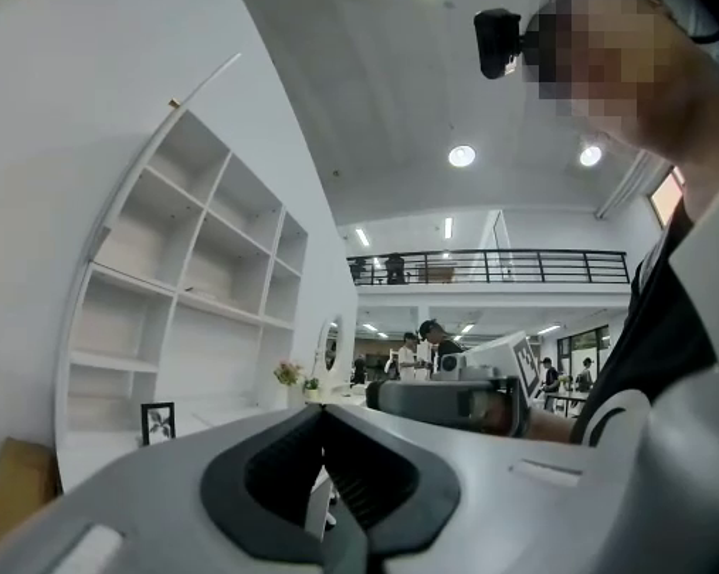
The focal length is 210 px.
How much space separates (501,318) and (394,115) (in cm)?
518.1

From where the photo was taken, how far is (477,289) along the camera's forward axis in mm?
4452

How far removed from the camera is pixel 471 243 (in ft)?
20.164

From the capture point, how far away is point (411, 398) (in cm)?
14.5

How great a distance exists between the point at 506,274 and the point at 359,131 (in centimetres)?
454.4

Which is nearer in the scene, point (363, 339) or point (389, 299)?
point (389, 299)

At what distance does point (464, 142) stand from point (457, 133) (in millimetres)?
271

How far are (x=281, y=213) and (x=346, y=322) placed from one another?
184.3cm

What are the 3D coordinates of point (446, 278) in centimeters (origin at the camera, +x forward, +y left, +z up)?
(494.7, -200.6, 20.8)

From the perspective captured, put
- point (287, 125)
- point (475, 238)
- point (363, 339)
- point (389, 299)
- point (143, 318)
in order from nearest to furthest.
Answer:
point (143, 318) < point (287, 125) < point (389, 299) < point (475, 238) < point (363, 339)

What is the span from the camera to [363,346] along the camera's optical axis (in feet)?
22.604

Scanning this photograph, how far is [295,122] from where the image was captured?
1692 millimetres

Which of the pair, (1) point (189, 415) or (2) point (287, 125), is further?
(2) point (287, 125)

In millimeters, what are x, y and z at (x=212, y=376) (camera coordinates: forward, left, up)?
(842, 713, -441)

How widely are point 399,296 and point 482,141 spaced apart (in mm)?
4067

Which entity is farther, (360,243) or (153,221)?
(360,243)

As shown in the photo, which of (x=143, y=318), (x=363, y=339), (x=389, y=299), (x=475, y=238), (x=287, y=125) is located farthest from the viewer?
(x=363, y=339)

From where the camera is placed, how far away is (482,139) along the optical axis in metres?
4.154

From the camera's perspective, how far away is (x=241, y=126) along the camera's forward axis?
3.461 ft

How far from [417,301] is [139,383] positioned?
15.539ft

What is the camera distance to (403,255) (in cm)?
541.5

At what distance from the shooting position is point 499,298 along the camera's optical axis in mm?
4337

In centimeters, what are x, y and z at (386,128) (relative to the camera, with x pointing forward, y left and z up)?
(426.1, -70.5, 350.9)
